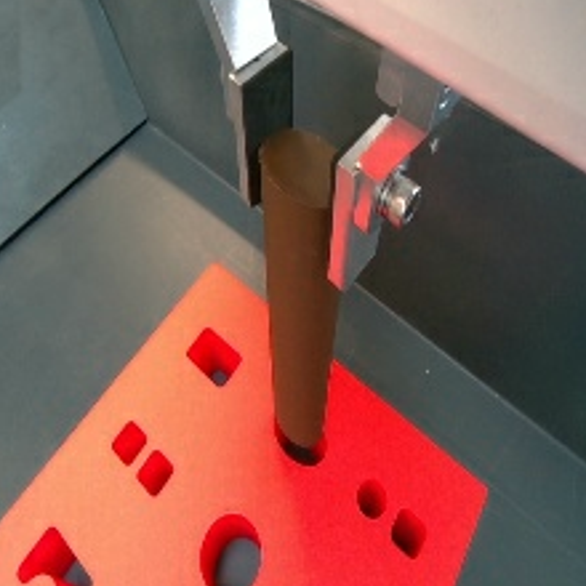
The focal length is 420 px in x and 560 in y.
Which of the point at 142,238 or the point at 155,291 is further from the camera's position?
the point at 142,238

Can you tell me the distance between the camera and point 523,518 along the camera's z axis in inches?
11.51

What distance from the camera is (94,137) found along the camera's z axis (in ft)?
1.488

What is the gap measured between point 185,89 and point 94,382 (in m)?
0.233

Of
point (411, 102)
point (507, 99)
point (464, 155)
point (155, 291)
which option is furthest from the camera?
point (155, 291)

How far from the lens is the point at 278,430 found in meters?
0.278

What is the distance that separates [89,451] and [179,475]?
0.203 ft

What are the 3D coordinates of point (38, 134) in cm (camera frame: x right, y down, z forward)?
(-26.5, -12.4, 42.5)

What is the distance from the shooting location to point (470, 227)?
0.964 feet

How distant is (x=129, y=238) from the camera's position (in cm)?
40.8

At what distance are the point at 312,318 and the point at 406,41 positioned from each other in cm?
10.3

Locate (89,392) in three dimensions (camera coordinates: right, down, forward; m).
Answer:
(-0.168, 0.062, 0.335)

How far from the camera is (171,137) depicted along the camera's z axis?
0.472 metres

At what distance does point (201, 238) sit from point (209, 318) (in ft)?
0.387

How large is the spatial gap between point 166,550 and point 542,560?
24.8cm

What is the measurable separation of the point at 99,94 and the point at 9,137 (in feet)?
0.322

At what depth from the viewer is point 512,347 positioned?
1.023 ft

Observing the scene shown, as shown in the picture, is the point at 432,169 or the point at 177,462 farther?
the point at 432,169

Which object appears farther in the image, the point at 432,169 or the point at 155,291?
the point at 155,291

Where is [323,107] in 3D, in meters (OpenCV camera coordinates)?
(0.024, -0.109, 0.329)

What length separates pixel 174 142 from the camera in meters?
0.472

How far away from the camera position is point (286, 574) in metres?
0.232

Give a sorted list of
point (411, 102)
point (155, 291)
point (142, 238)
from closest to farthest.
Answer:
point (411, 102) → point (155, 291) → point (142, 238)
